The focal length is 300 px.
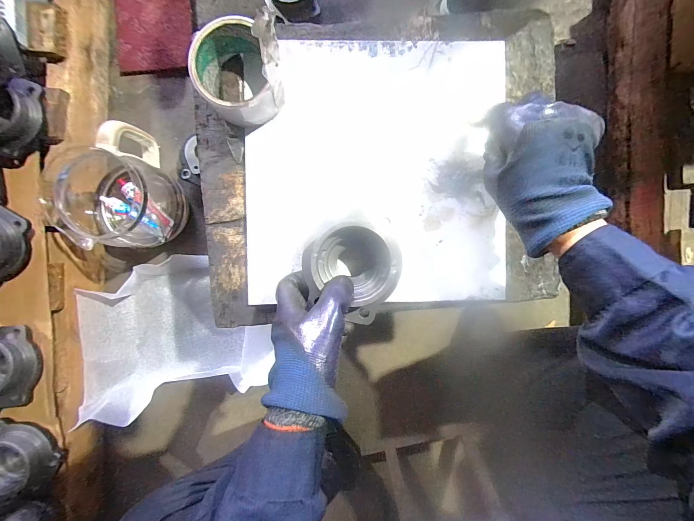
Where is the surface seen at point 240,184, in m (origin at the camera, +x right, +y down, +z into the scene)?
(-0.124, -0.089, 0.353)

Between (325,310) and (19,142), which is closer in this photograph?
(325,310)

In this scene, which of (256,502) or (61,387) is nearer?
(256,502)

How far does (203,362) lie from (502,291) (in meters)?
0.578

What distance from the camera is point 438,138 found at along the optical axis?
0.353 meters

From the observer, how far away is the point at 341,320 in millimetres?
267

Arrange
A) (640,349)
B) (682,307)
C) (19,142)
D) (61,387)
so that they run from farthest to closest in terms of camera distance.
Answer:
(61,387)
(19,142)
(640,349)
(682,307)

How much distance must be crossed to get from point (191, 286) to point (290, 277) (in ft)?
1.283

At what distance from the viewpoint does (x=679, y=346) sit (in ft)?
0.679

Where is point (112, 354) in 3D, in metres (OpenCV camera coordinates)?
(-0.453, 0.182, 0.588)

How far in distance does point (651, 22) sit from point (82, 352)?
1177mm

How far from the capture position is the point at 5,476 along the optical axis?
18.69 inches

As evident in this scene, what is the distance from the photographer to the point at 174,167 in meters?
0.605

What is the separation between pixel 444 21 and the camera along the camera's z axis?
0.354 metres

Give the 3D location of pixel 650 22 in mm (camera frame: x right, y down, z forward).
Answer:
(539, -423, 541)

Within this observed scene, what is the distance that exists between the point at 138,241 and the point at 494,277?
1.912ft

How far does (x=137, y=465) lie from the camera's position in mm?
643

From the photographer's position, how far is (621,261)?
229 millimetres

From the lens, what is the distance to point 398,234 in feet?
1.150

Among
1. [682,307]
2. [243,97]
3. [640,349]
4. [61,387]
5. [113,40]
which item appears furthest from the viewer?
[113,40]

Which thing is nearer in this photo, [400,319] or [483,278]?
[483,278]

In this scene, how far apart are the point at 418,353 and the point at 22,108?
76.6 centimetres

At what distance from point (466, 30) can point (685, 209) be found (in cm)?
49.1
